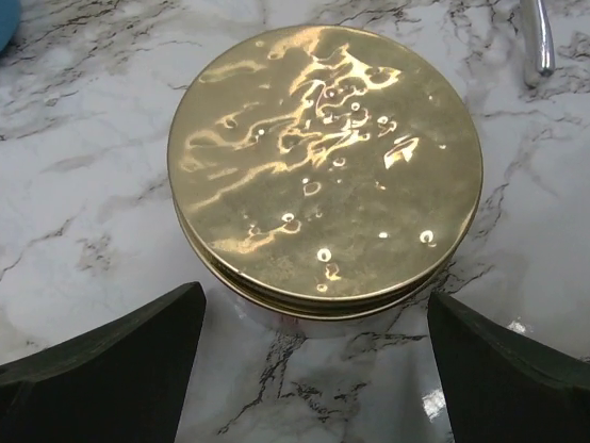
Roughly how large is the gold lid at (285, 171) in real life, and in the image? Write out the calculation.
Real span ≈ 7.9 cm
Endpoints: (169, 171), (481, 171)
Span in pixels = 481 - 169 = 312 px
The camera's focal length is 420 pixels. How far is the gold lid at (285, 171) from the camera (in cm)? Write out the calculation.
Depth = focal length × real span / span in pixels = 420 × 7.9 / 312 = 10.6 cm
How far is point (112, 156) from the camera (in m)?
0.172
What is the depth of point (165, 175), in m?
0.172
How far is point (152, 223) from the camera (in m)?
0.165
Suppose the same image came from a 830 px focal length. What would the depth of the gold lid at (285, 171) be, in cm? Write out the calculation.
Depth = focal length × real span / span in pixels = 830 × 7.9 / 312 = 21.0 cm
